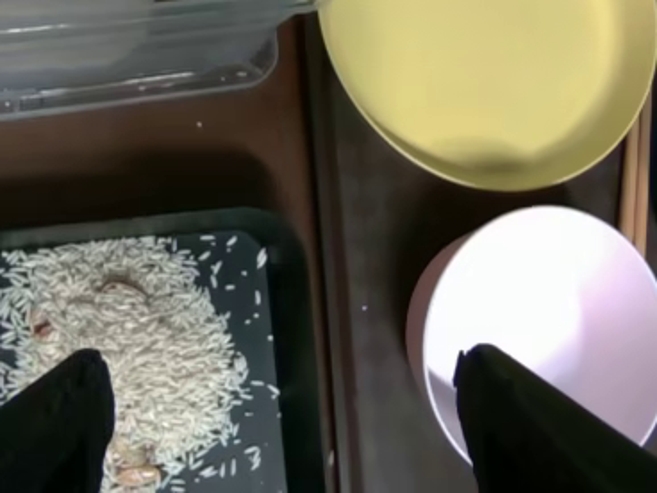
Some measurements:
Hey, is the white bowl seen at x=538, y=288 within 200 mm of your fingertips right now? Answer yes or no. No.
